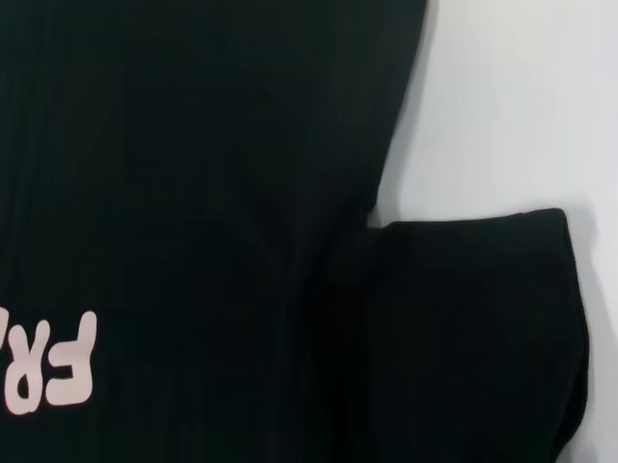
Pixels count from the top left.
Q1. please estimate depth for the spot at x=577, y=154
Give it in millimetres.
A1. That's 215 mm.

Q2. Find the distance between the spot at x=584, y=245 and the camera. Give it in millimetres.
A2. Somewhere near 206 mm.

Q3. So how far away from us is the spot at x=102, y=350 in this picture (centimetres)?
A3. The camera is 30.4 cm from the spot at x=102, y=350.

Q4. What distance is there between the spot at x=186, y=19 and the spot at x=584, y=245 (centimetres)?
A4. Around 25.2 cm.

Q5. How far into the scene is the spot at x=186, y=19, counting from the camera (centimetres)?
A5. That's 34.2 cm.

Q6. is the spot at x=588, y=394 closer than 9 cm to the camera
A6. no

